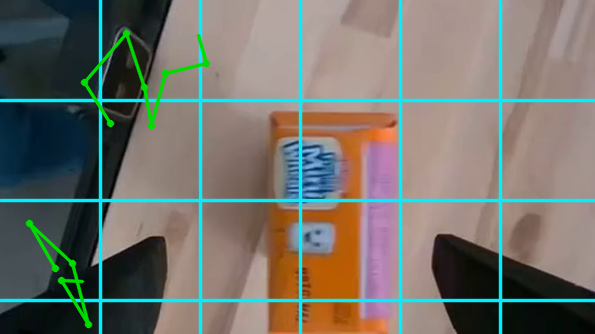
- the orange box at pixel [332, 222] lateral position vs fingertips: 0.009 metres right.
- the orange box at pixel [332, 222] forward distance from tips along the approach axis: 0.018 metres.
